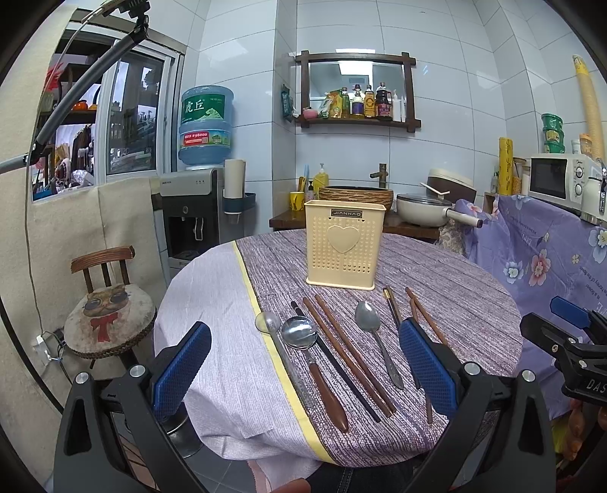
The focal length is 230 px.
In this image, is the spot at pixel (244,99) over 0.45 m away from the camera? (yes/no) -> Yes
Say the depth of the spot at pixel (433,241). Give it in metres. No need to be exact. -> 0.94 m
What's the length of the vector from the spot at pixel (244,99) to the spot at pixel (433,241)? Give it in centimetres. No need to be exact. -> 115 cm
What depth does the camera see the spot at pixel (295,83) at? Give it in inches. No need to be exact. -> 48 in
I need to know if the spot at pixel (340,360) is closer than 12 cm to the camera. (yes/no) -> No
